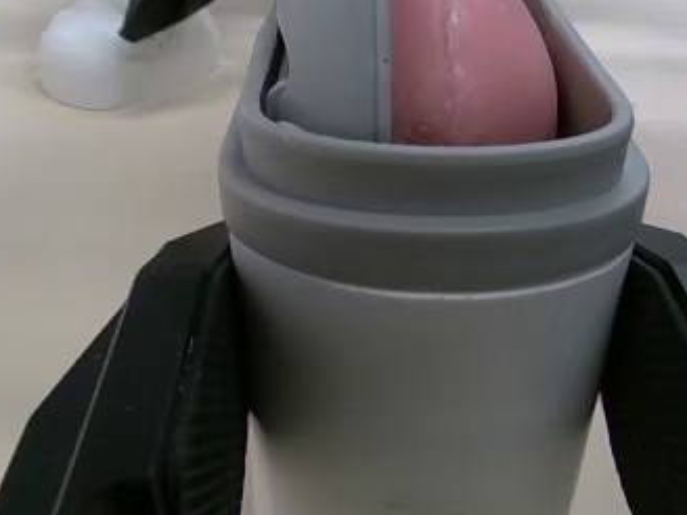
**Is it the case that the spot at pixel (137,17) is closer to the camera than the spot at pixel (164,264)? Return a boolean.**
false

**Give an estimate of the distance between the spot at pixel (164,264) and the pink soap bar seen at (457,40). Reply in plain English.**
The distance from the spot at pixel (164,264) to the pink soap bar seen at (457,40) is 3.6 centimetres.

**Is it more than 4 centimetres from the camera to the pink soap bar seen at (457,40)? Return a boolean.**
true

**is the spot at pixel (493,426) closer than 10 centimetres to the camera
Return a boolean.**
true

**What is the distance between the spot at pixel (137,17) and the spot at pixel (336,239), measured point to point? Reply in plain English.**
As the crow flies, the spot at pixel (137,17) to the spot at pixel (336,239) is 21.8 centimetres.

**Compare the depth of the spot at pixel (336,239) and the spot at pixel (279,480); which is closer to the camera? Reply in plain English.**
Weighing the spot at pixel (336,239) against the spot at pixel (279,480) for camera distance, the nearer is the spot at pixel (336,239).

**Let me know the depth of the spot at pixel (478,377). Reply in plain English.**
The camera sees the spot at pixel (478,377) at a depth of 7.5 centimetres.

**In this picture, how far from the camera is the spot at pixel (486,396)? Reply in plain English.**
Judging by eye, the spot at pixel (486,396) is 7.7 centimetres from the camera.

